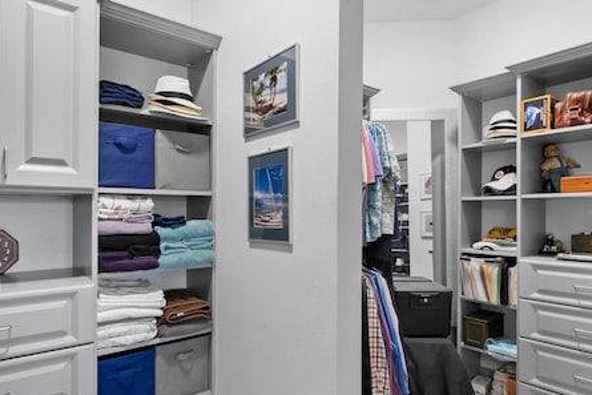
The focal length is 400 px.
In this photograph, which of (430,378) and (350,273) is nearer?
(350,273)

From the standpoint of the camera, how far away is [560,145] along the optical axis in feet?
9.00

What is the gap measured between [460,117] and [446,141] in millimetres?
199

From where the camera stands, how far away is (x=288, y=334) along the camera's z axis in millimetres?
1575

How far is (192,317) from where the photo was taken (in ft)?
6.48

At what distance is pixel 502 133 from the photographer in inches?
108

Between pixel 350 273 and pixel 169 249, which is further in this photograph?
pixel 169 249

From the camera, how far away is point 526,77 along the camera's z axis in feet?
8.68

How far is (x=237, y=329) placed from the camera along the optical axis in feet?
6.08

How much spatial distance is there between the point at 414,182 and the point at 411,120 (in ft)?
1.57

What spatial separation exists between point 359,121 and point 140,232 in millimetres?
1085

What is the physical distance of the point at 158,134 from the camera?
6.19ft

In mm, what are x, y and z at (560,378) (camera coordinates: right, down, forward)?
(1467, 1011, 2249)

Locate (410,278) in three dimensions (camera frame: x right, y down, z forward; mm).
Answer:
(857, 619, 3035)

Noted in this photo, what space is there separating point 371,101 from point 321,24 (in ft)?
6.66

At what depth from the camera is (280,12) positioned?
1.65 meters

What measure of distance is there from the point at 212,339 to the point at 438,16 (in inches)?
118

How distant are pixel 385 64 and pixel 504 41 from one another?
0.86 meters

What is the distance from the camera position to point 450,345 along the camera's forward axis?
2.65 m

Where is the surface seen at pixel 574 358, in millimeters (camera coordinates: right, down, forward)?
(1507, 880, 2210)

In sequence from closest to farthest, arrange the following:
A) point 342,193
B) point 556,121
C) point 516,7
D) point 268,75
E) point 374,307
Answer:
point 342,193 → point 268,75 → point 374,307 → point 556,121 → point 516,7

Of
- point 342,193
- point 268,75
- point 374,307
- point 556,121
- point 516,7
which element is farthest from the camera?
point 516,7
